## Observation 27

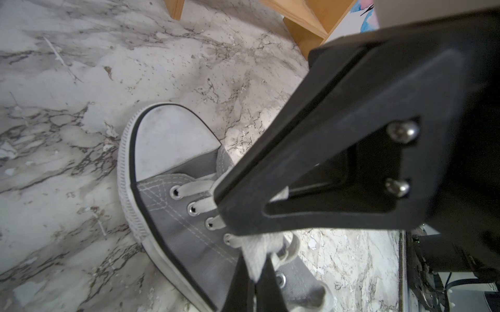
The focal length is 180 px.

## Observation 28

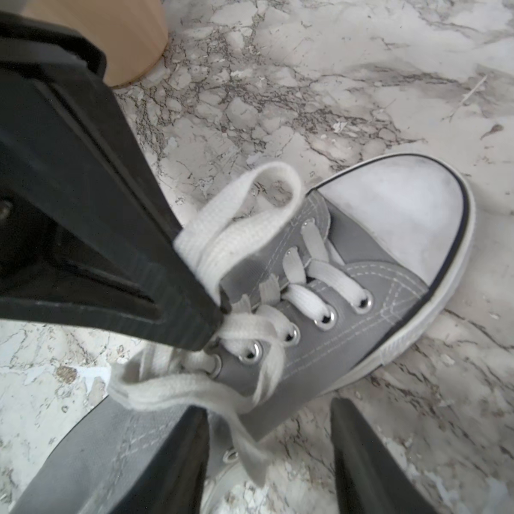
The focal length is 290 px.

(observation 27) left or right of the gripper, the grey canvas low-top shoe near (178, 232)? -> left
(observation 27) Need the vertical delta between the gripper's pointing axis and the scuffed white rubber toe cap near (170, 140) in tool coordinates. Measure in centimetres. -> 4.2 up
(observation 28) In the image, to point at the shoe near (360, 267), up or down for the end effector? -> up
